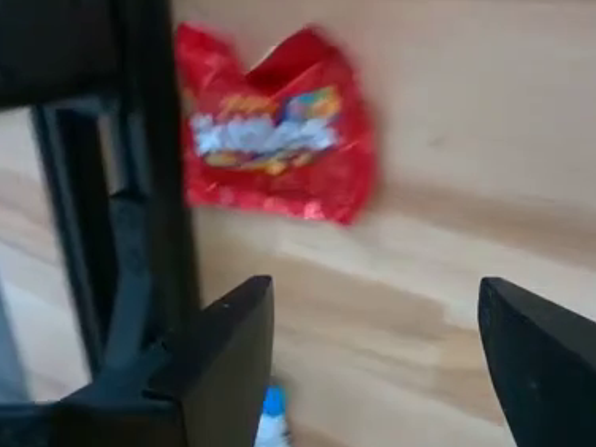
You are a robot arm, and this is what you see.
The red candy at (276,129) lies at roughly 16.7 centimetres from the camera.
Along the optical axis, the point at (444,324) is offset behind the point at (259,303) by 8.5 centimetres.
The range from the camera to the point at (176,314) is 23.6 centimetres.
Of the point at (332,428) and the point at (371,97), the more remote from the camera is the point at (332,428).
